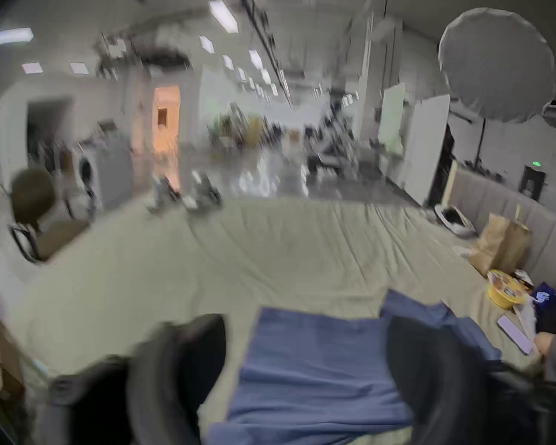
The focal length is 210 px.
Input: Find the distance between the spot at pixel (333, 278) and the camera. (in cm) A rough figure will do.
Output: 56 cm
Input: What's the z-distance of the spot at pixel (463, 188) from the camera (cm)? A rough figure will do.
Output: 94 cm
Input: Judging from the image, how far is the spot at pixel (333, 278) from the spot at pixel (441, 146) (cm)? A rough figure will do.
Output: 282 cm
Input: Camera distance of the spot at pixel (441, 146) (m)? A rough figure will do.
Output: 2.12 m
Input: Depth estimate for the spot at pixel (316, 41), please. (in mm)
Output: 5478 mm
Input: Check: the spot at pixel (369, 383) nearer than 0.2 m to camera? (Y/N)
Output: N
